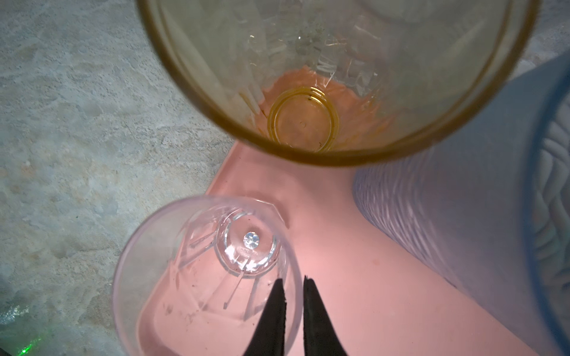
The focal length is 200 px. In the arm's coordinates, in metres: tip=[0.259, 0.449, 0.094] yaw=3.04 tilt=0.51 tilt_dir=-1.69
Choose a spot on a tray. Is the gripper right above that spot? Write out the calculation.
Tray: pixel (339, 241)
Going straight down, the gripper lands at: (289, 243)
Error right in the image ≈ 0.044 m
Error up in the image ≈ 0.000 m
Image right, in the arm's axes = (cos(yaw), sin(yaw)) = (cos(3.04), sin(3.04)) = (-0.995, 0.101)
Image up, in the arm's axes = (-sin(yaw), cos(yaw)) = (-0.101, -0.995)
Move = error right × image right + error up × image up = 0.044 × (-0.995, 0.101) + 0.000 × (-0.101, -0.995) = (-0.044, 0.004) m
Goal = tip + move = (0.259, 0.449) + (-0.044, 0.004) = (0.215, 0.453) m
Length of the move = √((-0.044)² + 0.004²) = 0.044 m
Lined up (within 0.02 m)? 0.044 ≥ 0.02, so no
